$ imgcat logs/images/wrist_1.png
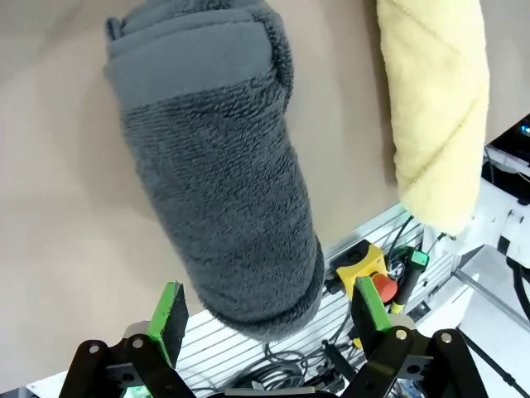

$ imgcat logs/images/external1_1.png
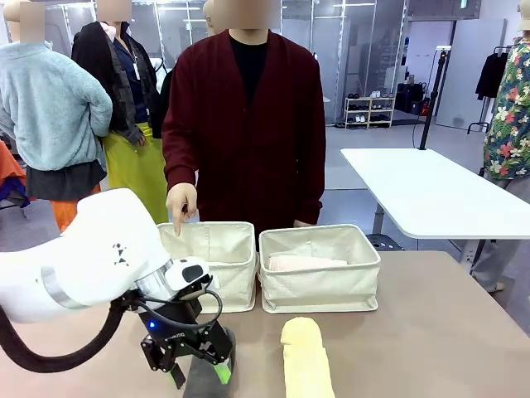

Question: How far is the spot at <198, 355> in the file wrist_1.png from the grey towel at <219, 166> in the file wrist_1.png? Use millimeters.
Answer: approximately 453 millimeters

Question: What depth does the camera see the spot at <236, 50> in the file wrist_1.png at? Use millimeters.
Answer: approximately 92 millimeters

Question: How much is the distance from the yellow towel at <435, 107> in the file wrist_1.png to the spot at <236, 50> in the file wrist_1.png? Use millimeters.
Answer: approximately 152 millimeters

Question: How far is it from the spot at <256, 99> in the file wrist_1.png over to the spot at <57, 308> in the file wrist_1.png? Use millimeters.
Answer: approximately 202 millimeters

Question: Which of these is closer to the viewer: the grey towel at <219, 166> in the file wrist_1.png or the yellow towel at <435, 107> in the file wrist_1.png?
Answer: the grey towel

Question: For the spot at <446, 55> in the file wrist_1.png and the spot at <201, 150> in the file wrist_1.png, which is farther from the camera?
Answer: the spot at <446, 55> in the file wrist_1.png

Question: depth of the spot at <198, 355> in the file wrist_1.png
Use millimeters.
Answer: approximately 461 millimeters

